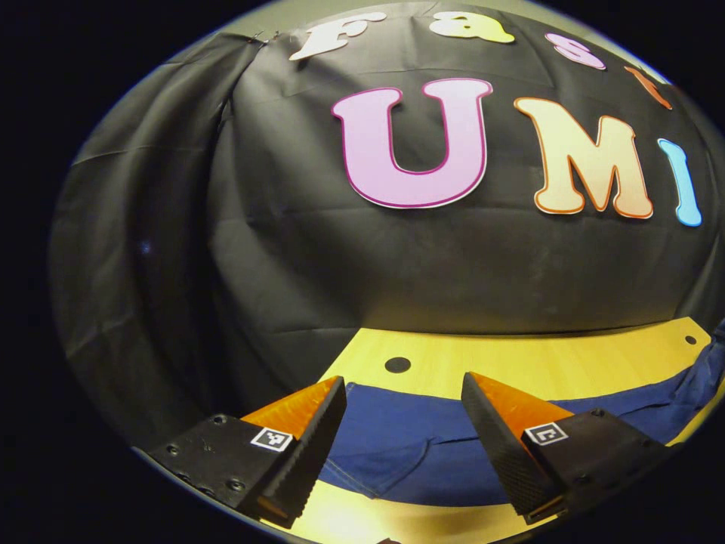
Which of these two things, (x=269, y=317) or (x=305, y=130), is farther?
(x=269, y=317)

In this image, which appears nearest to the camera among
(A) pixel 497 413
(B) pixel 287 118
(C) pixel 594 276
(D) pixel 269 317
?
(A) pixel 497 413

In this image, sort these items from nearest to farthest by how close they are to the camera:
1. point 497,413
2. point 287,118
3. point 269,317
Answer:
1. point 497,413
2. point 287,118
3. point 269,317

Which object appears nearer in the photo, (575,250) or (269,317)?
(575,250)

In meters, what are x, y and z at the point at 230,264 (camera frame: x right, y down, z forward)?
(-0.367, -0.026, 0.599)

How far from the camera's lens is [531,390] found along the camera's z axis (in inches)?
11.41

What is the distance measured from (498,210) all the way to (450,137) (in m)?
0.176

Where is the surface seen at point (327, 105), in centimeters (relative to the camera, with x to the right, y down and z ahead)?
(-9.6, -40.7, 40.4)

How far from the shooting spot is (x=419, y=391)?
1.205 feet

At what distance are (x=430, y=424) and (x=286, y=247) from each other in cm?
50.8

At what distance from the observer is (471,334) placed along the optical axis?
488mm

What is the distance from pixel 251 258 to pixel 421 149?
492 millimetres

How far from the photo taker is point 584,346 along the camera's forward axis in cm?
33.1

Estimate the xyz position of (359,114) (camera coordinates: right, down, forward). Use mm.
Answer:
(-23, -358, 390)

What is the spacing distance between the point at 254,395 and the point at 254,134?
0.820 m

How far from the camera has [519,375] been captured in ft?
1.100

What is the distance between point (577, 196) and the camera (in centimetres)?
28.9

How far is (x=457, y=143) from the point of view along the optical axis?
1.137 ft

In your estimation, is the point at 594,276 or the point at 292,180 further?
the point at 292,180

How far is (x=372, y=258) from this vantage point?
1.641 feet

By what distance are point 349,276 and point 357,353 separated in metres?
0.194

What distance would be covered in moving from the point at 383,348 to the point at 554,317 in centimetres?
39.4

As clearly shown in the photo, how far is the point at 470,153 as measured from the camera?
345 mm
